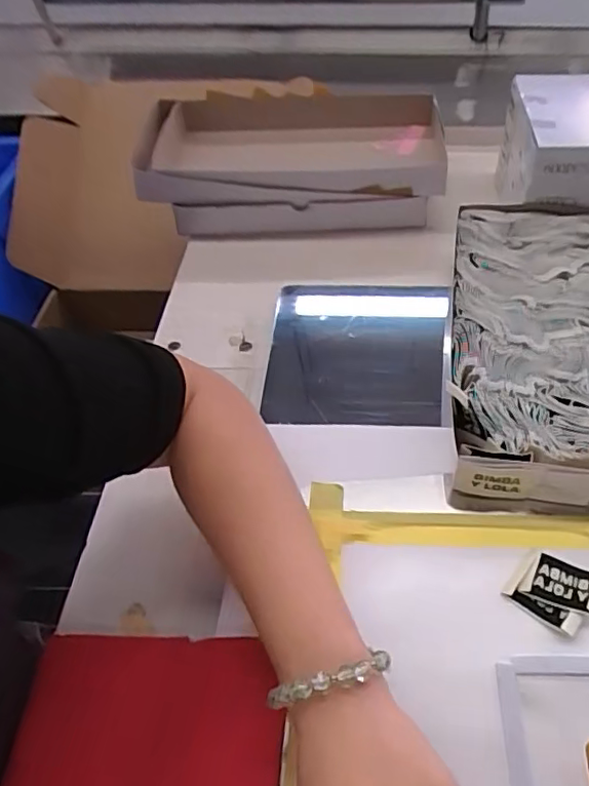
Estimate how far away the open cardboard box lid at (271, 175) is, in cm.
68.7
